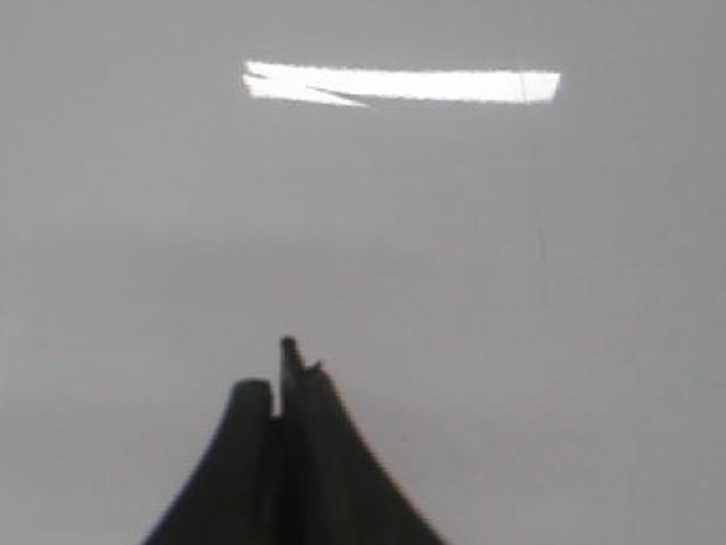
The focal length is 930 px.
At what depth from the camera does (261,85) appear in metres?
0.33

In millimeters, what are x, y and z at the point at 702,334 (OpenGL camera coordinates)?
(121, -21, -353)

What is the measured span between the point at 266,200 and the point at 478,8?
0.10 meters

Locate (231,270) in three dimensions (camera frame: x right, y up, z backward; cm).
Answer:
(-4.9, 0.1, -34.0)

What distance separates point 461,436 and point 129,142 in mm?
163

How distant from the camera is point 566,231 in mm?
345

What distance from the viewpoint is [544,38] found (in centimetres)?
33.4

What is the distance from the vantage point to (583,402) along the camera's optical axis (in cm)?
35.5

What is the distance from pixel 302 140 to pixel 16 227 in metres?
0.11

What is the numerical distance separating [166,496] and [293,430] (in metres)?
0.27

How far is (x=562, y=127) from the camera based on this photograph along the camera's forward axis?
0.34 meters

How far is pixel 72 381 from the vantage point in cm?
34.4

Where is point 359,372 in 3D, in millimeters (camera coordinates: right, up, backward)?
(-2, -37, -348)

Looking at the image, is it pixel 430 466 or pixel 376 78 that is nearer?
pixel 376 78

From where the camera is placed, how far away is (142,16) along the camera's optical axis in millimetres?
327

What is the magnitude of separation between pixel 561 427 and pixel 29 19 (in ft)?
0.81

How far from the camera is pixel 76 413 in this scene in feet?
1.13

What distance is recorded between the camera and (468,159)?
0.34 meters

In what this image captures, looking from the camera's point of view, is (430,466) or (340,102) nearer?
(340,102)

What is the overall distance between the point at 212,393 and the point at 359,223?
0.08 metres
